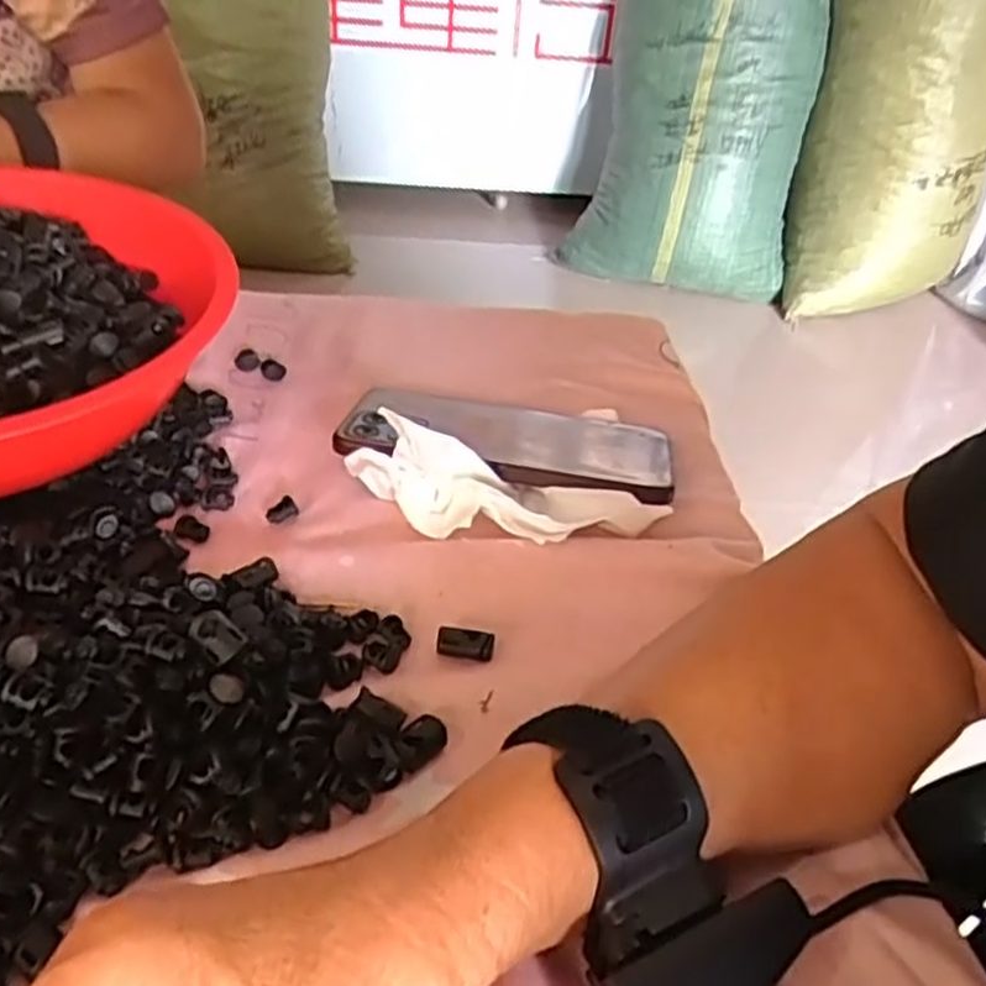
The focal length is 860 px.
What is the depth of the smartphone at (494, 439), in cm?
43.1
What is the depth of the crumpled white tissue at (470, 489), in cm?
38.1
